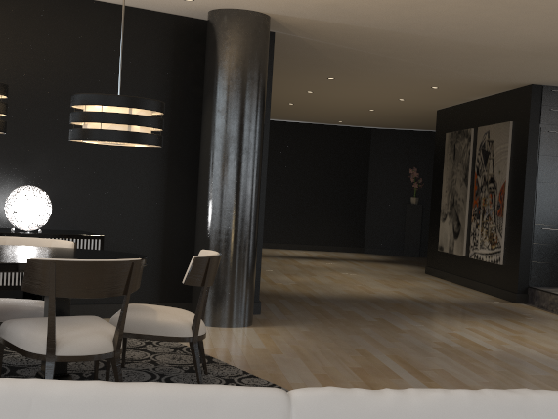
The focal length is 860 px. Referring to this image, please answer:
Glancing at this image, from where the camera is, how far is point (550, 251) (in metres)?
10.7

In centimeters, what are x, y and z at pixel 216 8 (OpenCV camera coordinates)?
(-53, -172, 747)

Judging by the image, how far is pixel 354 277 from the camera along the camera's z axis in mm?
12910

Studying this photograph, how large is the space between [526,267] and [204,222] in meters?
4.91

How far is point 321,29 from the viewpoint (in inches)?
319

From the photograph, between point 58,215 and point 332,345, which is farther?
point 58,215

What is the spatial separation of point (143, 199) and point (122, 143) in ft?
9.05

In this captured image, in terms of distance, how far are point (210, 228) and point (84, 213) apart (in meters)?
1.09

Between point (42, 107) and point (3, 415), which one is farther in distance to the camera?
point (42, 107)

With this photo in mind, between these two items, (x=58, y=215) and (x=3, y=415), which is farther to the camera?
(x=58, y=215)

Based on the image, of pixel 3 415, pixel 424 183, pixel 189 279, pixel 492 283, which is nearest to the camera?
pixel 3 415

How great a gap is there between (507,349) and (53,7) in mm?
4754

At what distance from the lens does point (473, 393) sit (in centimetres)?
176

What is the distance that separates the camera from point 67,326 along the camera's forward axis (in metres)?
4.50

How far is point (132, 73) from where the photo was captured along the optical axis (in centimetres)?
767

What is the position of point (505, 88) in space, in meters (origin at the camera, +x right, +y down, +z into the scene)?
(2.96, -1.58, 11.20)

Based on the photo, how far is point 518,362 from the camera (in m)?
6.57

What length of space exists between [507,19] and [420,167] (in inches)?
456

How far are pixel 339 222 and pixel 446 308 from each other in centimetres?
905

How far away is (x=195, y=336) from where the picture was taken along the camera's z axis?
5075 millimetres

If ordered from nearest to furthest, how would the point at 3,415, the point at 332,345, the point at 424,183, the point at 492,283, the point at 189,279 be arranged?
1. the point at 3,415
2. the point at 189,279
3. the point at 332,345
4. the point at 492,283
5. the point at 424,183

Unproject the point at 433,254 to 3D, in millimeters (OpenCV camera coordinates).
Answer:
(2533, 730, 14036)

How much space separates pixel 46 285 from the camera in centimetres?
424
